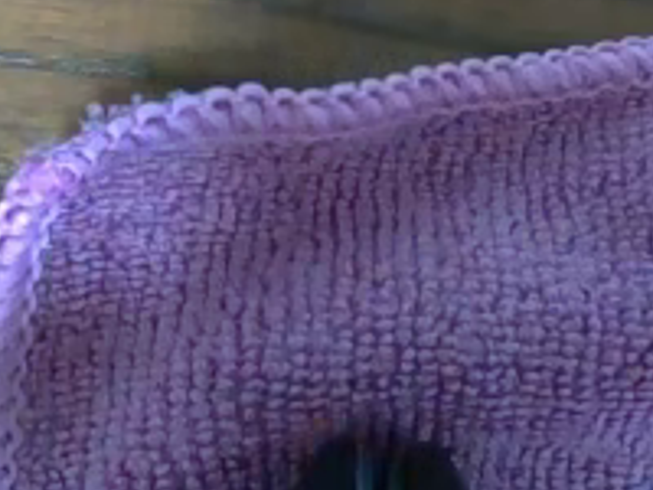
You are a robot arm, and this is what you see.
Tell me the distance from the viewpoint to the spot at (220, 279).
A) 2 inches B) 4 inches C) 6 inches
B
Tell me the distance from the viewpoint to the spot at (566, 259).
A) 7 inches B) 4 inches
B
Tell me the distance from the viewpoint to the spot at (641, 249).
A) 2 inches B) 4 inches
B
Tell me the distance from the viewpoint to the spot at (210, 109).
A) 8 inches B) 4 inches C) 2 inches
B
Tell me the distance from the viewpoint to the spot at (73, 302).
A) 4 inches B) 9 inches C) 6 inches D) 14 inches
A
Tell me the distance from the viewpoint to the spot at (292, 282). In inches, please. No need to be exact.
4 inches
